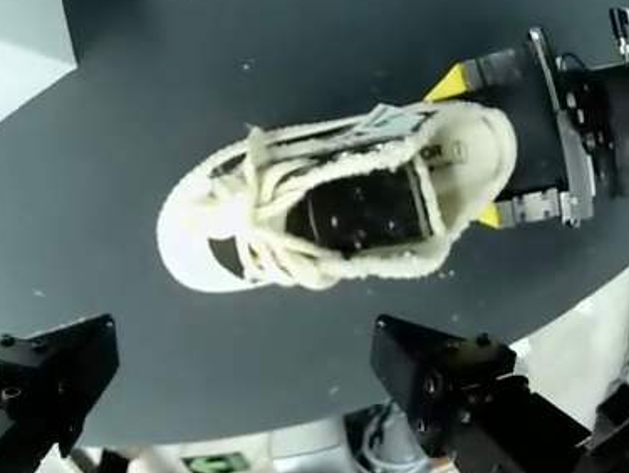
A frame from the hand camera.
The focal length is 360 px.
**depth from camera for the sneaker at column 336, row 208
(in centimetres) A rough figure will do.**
About 19 cm.

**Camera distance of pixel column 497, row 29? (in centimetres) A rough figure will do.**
I'd say 24 cm.

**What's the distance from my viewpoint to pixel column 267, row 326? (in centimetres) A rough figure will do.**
The depth is 29 cm.

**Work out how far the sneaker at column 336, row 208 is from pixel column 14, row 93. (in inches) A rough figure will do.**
It's about 11 in.

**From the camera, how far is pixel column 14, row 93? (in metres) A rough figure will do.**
About 0.20 m from the camera.

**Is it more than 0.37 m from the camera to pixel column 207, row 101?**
no

